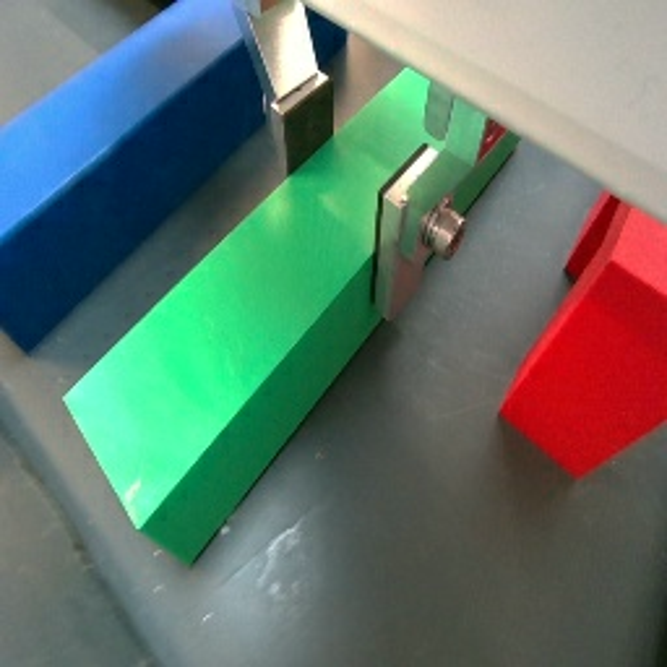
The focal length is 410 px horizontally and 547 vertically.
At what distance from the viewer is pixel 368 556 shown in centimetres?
12.8

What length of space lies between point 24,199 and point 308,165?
3.87 inches

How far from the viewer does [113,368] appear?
12.3cm

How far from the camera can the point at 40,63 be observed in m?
0.224

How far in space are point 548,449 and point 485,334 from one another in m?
0.039

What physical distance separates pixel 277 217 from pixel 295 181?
0.016m

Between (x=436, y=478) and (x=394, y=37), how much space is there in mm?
104

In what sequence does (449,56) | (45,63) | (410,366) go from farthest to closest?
(45,63), (410,366), (449,56)

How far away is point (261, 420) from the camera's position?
0.132 meters

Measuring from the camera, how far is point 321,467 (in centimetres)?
13.9

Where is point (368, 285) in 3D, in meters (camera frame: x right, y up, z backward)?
(0.016, 0.013, -0.150)

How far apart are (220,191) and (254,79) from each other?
1.63 inches

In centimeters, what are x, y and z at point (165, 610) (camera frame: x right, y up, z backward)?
(-4.9, -6.3, -12.2)

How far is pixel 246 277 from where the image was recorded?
0.137m

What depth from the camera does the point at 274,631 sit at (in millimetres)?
120

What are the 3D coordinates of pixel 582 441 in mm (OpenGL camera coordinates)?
(80, -25, -126)

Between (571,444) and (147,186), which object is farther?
(147,186)

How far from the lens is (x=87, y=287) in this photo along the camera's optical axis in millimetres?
162

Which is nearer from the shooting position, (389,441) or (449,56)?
(449,56)

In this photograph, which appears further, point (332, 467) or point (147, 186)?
point (147, 186)

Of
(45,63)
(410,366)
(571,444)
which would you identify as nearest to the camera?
(571,444)

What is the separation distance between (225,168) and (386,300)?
0.097 meters

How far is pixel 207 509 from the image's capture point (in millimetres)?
130
